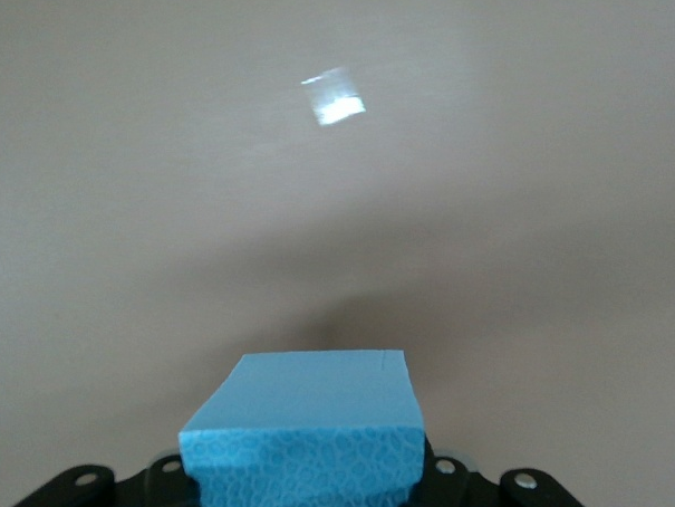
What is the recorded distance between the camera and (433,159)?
26.8cm

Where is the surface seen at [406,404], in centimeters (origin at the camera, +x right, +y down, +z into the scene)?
(1.9, 4.1, 11.6)

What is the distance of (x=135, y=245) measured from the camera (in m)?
0.28

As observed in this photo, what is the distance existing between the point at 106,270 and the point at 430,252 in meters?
0.21

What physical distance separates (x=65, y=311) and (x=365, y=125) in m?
0.23

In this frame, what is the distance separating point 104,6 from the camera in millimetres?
251

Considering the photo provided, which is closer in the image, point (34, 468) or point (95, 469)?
point (95, 469)

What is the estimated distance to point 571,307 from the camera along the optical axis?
0.29m

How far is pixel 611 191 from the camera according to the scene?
0.27 metres

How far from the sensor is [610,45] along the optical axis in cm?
25.5

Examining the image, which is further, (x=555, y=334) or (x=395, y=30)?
(x=555, y=334)

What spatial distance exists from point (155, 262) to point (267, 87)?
0.13 meters

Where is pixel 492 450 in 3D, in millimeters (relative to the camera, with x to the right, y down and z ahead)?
(114, 145, 311)

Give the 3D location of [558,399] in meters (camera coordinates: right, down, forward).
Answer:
(0.158, 0.104, 0.302)

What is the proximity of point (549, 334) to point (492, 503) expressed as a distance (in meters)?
0.22

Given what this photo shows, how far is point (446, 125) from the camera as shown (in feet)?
0.87

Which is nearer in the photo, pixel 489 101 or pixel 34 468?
pixel 489 101

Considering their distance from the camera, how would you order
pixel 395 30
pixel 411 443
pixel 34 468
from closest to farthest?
1. pixel 411 443
2. pixel 395 30
3. pixel 34 468

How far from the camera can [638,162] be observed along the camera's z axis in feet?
0.88

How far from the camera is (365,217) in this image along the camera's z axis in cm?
27.6

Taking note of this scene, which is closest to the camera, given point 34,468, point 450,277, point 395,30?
point 395,30

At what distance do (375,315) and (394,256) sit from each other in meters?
0.04

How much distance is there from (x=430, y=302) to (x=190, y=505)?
0.22 m
